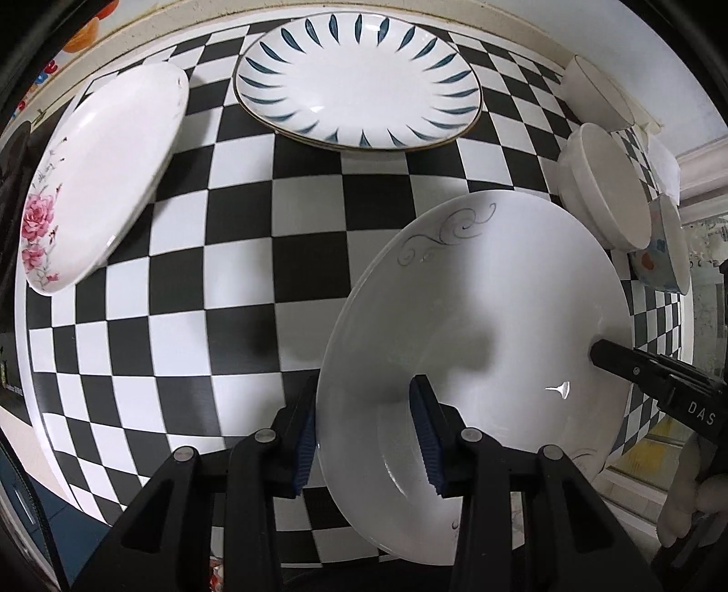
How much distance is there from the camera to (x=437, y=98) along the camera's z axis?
0.648 feet

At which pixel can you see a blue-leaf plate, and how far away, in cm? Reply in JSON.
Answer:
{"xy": [360, 87], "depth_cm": 19.1}

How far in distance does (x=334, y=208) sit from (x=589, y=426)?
23.1 centimetres

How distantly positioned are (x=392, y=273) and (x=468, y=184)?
0.149 metres

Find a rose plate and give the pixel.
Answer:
(100, 182)

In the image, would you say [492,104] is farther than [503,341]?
Yes

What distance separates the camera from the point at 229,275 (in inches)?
6.81

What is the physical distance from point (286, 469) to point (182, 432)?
0.519 feet

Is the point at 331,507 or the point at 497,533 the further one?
the point at 331,507

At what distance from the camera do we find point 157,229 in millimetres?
164

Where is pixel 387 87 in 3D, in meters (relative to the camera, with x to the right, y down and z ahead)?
(0.019, -0.205, 0.195)

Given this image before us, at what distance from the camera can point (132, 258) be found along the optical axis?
0.160 metres

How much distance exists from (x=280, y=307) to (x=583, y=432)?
8.64 inches

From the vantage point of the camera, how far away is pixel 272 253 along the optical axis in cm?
17.8

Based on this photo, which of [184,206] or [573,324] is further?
[184,206]

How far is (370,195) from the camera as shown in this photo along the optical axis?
19.0cm

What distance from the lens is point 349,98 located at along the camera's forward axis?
18.9cm

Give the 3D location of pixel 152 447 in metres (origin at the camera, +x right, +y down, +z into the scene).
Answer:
(-0.171, 0.109, 0.156)

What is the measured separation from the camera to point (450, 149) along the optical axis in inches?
7.94
